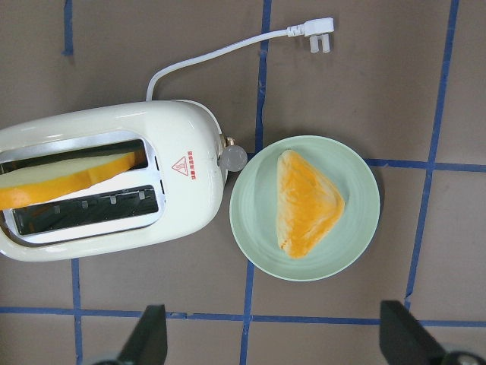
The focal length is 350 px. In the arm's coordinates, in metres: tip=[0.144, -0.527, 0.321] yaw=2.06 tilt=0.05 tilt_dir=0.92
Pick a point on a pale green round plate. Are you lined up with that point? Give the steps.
Pale green round plate: pixel (254, 197)
Spot straight below the gripper: (248, 193)
Gap right in the image ≈ 0.007 m
Gap up in the image ≈ -0.006 m
Image right, in the arm's axes = (cos(yaw), sin(yaw)) = (cos(2.06), sin(2.06)) = (-0.470, 0.883)
Image up, in the arm's axes = (-sin(yaw), cos(yaw)) = (-0.883, -0.470)
Move = gap right * image right + gap up * image up = 0.007 * (-0.470, 0.883) + (-0.006) * (-0.883, -0.470) = (0.002, 0.009) m
New position = tip + move = (0.144, -0.527) + (0.002, 0.009) = (0.146, -0.518) m
Length of the move = sqrt(0.002^2 + 0.009^2) = 0.009 m
Lined up (within 0.02 m)? 0.009 < 0.02, so yes
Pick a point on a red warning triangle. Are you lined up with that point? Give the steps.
Red warning triangle: pixel (179, 166)
Spot straight below the gripper: (248, 193)
Gap right in the image ≈ -0.065 m
Gap up in the image ≈ 0.053 m
Image right, in the arm's axes = (cos(yaw), sin(yaw)) = (cos(2.06), sin(2.06)) = (-0.470, 0.883)
Image up, in the arm's axes = (-sin(yaw), cos(yaw)) = (-0.883, -0.470)
Move = gap right * image right + gap up * image up = -0.065 * (-0.470, 0.883) + 0.053 * (-0.883, -0.470) = (-0.016, -0.082) m
New position = tip + move = (0.144, -0.527) + (-0.016, -0.082) = (0.128, -0.609) m
Length of the move = sqrt((-0.016)^2 + (-0.082)^2) = 0.084 m
Lined up (within 0.02 m)? 0.084 >= 0.02, so no
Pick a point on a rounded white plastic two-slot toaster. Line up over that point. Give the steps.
Rounded white plastic two-slot toaster: pixel (164, 199)
Spot straight below the gripper: (248, 193)
Gap right in the image ≈ -0.081 m
Gap up in the image ≈ 0.023 m
Image right, in the arm's axes = (cos(yaw), sin(yaw)) = (cos(2.06), sin(2.06)) = (-0.470, 0.883)
Image up, in the arm's axes = (-sin(yaw), cos(yaw)) = (-0.883, -0.470)
Move = gap right * image right + gap up * image up = -0.081 * (-0.470, 0.883) + 0.023 * (-0.883, -0.470) = (0.018, -0.082) m
New position = tip + move = (0.144, -0.527) + (0.018, -0.082) = (0.162, -0.609) m
Length of the move = sqrt(0.018^2 + (-0.082)^2) = 0.084 m
Lined up to begin with (within 0.02 m)? 0.084 >= 0.02, so no
